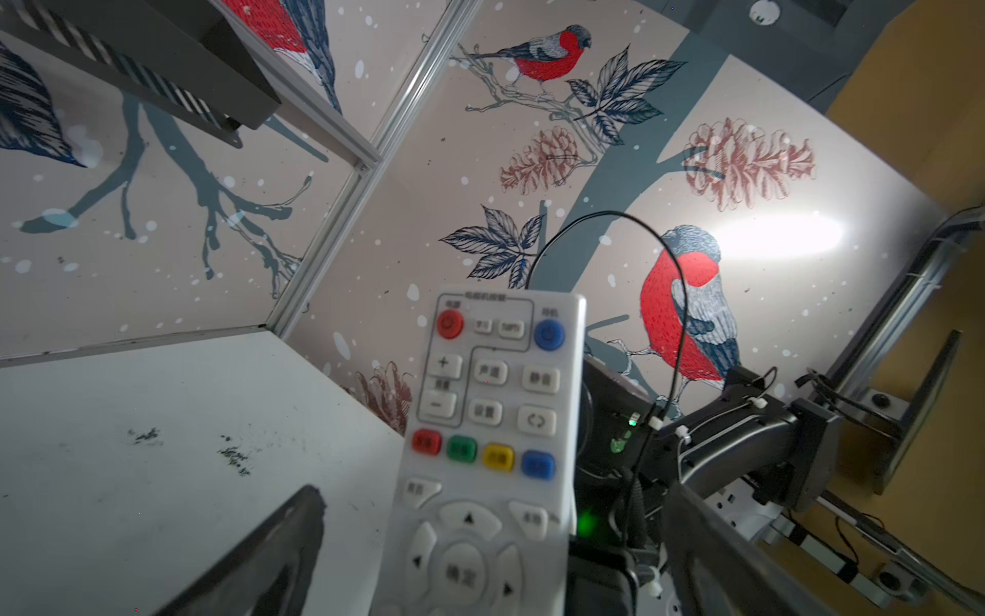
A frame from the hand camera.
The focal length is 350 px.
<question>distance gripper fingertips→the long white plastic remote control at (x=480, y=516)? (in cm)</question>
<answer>0.5</answer>
